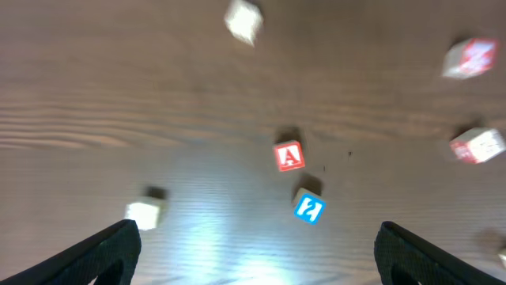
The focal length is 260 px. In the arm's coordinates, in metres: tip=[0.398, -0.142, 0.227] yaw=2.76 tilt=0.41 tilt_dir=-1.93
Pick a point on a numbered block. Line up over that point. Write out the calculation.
Numbered block: at (477, 146)
Where the gripper would land: (256, 159)
Error right in the picture ≈ 0.257 m
Error up in the picture ≈ 0.021 m
Picture right, in the arm's axes = (cos(yaw), sin(yaw)) = (cos(2.76), sin(2.76)) = (-0.928, 0.372)
Picture up, in the arm's axes = (-sin(yaw), cos(yaw)) = (-0.372, -0.928)
Move = error right × picture right + error up × picture up = 0.257 × (-0.928, 0.372) + 0.021 × (-0.372, -0.928) = (-0.246, 0.076) m
New position = tip + move = (0.398, -0.142) + (-0.246, 0.076) = (0.152, -0.066) m
Distance to move = √((-0.246)² + 0.076²) = 0.257 m
Lined up already (within 0.02 m)? 0.257 ≥ 0.02, so no
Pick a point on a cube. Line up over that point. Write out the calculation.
Cube: at (470, 58)
Where the gripper would land: (256, 159)
Error right in the picture ≈ 0.241 m
Error up in the picture ≈ 0.121 m
Picture right, in the arm's axes = (cos(yaw), sin(yaw)) = (cos(2.76), sin(2.76)) = (-0.928, 0.372)
Picture up, in the arm's axes = (-sin(yaw), cos(yaw)) = (-0.372, -0.928)
Move = error right × picture right + error up × picture up = 0.241 × (-0.928, 0.372) + 0.121 × (-0.372, -0.928) = (-0.269, -0.023) m
New position = tip + move = (0.398, -0.142) + (-0.269, -0.023) = (0.129, -0.165) m
Distance to move = √((-0.269)² + (-0.023)²) = 0.270 m
Lined up already (within 0.02 m)? 0.270 ≥ 0.02, so no
